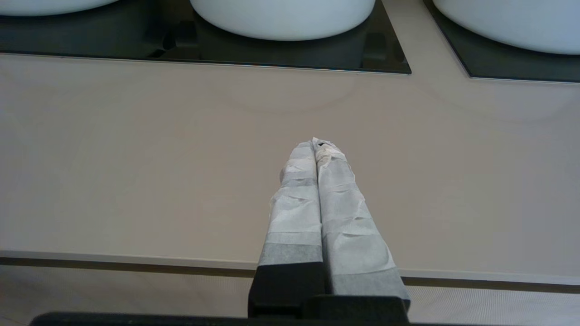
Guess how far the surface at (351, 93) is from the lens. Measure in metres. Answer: 0.344 metres
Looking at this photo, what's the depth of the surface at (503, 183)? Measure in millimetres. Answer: 268 millimetres
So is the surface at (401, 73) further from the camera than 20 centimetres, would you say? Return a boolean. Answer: True
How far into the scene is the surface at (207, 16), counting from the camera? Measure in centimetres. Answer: 42.2 centimetres
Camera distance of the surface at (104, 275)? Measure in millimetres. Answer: 212 millimetres
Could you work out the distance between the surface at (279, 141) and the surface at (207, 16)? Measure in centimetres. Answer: 25.6 centimetres
